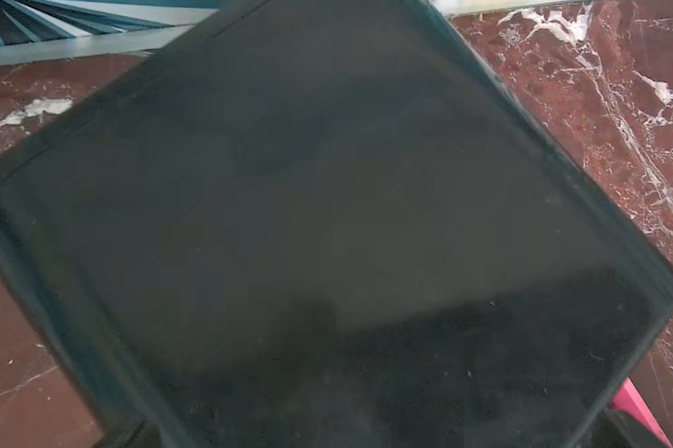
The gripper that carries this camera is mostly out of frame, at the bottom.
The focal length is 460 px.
Prompt: my fingertips and the black case near 311,258, less than 1 inch apart? (yes/no)
Response: no

